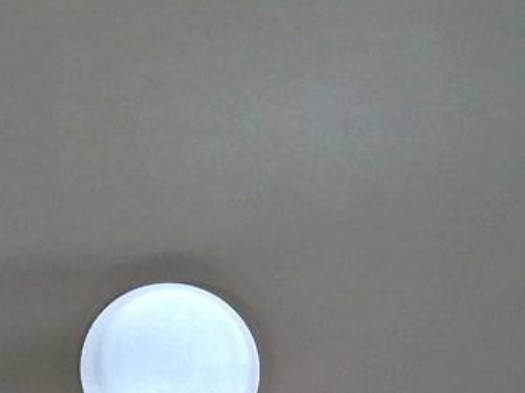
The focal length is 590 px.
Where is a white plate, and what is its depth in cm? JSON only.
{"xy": [142, 355], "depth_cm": 62.1}
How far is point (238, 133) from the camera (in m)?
0.589
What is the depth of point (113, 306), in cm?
60.4
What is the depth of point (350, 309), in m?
0.609
